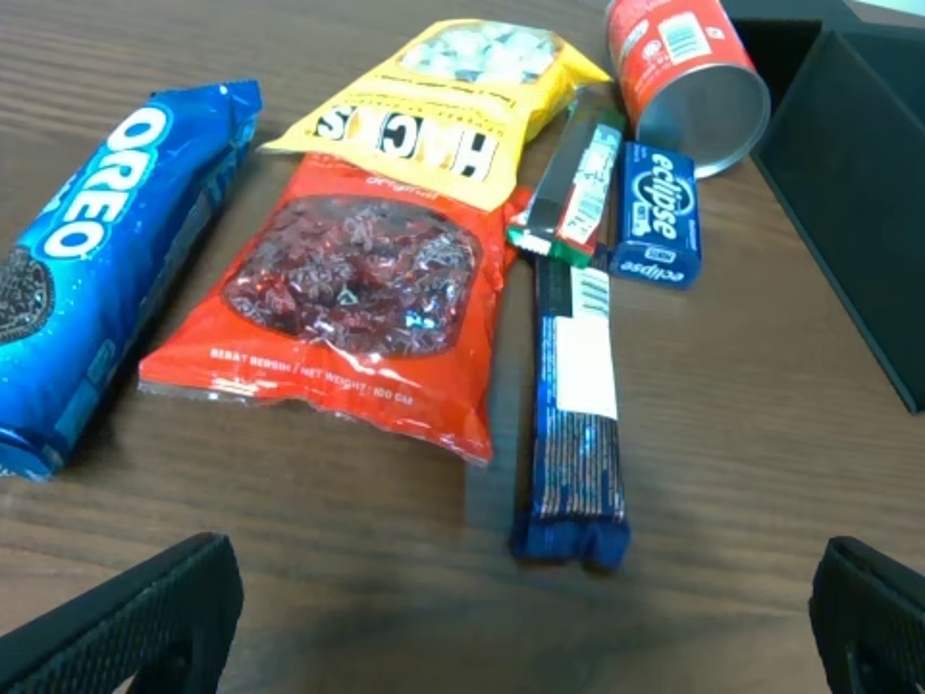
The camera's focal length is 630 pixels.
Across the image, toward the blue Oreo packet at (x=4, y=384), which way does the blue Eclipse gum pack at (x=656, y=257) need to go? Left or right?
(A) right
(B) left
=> B
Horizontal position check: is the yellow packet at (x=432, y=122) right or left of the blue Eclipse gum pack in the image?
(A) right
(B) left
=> B
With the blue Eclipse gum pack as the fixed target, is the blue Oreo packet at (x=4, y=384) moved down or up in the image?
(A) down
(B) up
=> B
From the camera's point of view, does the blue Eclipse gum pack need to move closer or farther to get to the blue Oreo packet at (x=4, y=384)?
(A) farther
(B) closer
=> B
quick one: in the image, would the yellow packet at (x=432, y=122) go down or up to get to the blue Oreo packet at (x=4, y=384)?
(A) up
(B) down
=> B
